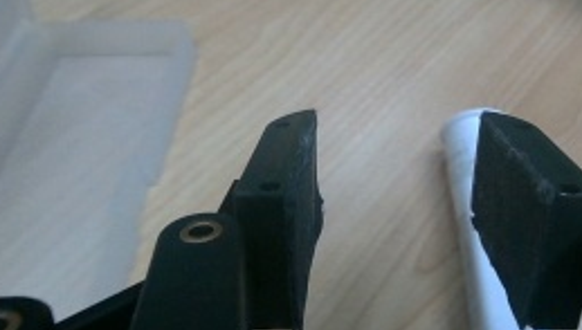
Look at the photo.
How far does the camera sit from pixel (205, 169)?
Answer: 19.9 cm
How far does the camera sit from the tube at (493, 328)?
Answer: 13.0 cm
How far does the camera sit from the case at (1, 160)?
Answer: 21.7 cm
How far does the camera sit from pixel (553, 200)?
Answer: 6.9 cm
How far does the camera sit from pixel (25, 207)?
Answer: 20.2 cm
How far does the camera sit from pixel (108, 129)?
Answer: 21.8 cm
